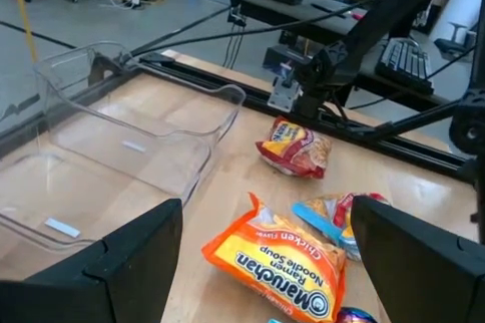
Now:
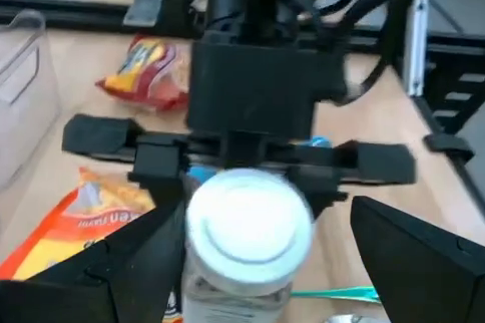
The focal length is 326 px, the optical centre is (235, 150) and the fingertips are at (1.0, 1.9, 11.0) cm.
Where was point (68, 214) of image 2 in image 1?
[250, 223]
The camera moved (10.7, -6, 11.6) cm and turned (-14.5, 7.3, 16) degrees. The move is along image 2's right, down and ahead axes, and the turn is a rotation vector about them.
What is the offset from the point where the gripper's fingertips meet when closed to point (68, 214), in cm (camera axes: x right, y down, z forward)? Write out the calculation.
Match in image 1: (250, 223)
Lens distortion: small
Corrected for the turn = (250, 223) rotated by (14.5, -7.3, -16) degrees = (217, 139)
Parallax in x = 217 − 68 = 149 px
Pixels from centre = 217 − 235 = -18 px
Depth = (focal length × move right − pixels from centre × move ahead) / parallax = (326 × 10.7 − (-18) × 11.6) / 149 = (3488.2 − (-208.8)) / 149 = 3697 / 149 = 24.8 cm
Right of the camera = (x − centre x) × depth / focal length = (68 − 235) × 24.8 / 326 = -12.7 cm
Down from the camera = (y − centre y) × depth / focal length = (214 − 150) × 24.8 / 326 = 4.9 cm
From the fingertips = (right, down, depth) − fingertips = (-12.7, 4.9, 24.8) − (1.0, 1.9, 11.0) = (-13.7, 3.0, 13.8) cm
Would the fingertips close on that exact spot? no
